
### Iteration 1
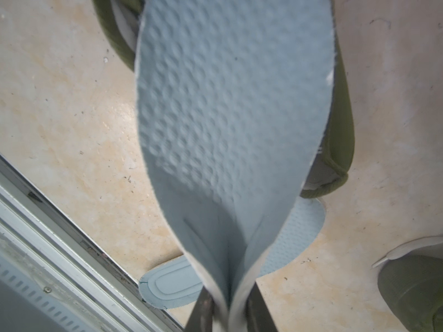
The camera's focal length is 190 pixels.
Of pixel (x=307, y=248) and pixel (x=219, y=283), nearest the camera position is pixel (x=219, y=283).
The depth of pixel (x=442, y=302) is 15.0 cm.
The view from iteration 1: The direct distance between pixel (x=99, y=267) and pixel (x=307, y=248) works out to 27.2 cm.

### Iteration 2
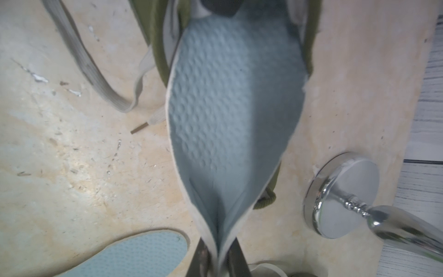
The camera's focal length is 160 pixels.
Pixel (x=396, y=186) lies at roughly 33.8 cm from the camera.
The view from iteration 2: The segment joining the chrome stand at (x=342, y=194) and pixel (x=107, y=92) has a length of 33.8 cm.
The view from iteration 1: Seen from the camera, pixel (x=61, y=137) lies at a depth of 20.4 cm.
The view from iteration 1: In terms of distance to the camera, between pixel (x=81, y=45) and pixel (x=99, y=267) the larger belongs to pixel (x=99, y=267).
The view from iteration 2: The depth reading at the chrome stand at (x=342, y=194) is 24.9 cm.
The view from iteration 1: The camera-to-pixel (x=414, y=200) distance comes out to 17.7 cm.
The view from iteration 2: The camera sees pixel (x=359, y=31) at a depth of 19.9 cm.
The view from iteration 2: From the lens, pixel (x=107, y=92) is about 13.5 cm away.
